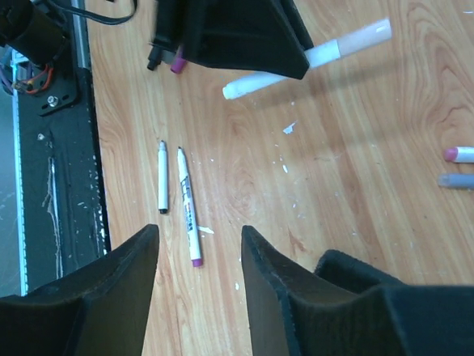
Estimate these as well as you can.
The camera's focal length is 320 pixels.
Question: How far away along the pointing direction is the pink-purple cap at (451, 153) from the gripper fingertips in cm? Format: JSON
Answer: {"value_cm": 11.5}

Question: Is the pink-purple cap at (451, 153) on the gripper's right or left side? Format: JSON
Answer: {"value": "right"}

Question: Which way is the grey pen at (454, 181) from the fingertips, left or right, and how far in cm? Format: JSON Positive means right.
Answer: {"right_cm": 20.8}

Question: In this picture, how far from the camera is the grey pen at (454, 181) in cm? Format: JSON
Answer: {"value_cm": 25.9}

